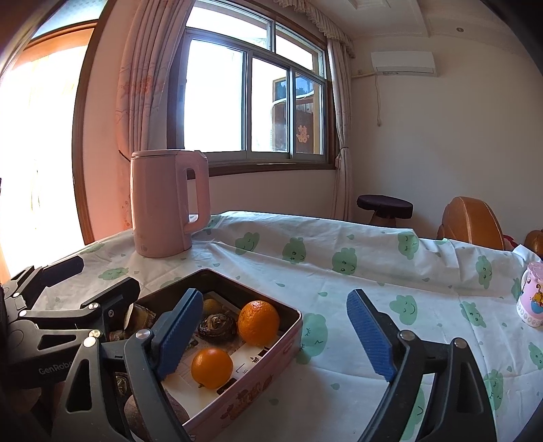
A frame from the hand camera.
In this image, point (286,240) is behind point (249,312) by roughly 0.199 m.
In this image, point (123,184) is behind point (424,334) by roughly 0.607 m.
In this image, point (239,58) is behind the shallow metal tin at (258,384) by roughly 1.037 m.
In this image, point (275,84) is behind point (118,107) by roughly 0.873 m.
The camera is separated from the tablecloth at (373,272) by 0.313 m.
